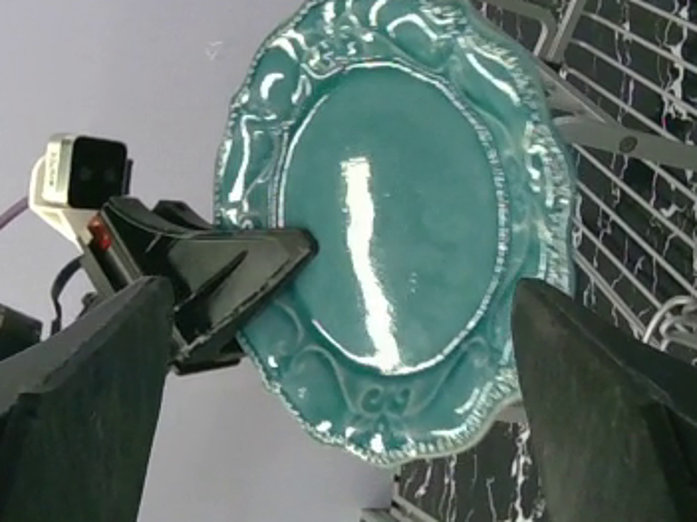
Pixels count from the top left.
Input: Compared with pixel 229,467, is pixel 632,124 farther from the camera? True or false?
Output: False.
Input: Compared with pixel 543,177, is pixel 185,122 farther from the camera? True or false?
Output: True.
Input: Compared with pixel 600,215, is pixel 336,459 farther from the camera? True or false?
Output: True.
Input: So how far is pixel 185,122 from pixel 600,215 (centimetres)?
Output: 51.2 cm or so.
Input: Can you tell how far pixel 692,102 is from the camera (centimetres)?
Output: 55.6 cm.
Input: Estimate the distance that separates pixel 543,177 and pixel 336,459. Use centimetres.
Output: Around 78.0 cm, point to point.
